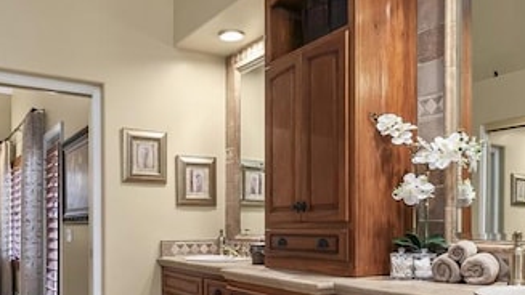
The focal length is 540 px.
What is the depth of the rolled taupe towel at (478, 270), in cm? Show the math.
Edge pixels: (460, 268), (500, 268)
True span ≈ 16.2 cm
Span in the image = 500 - 460 = 40 px
Depth = focal length * true span / span in the image = 540 * 16.2 / 40 = 218.7 cm
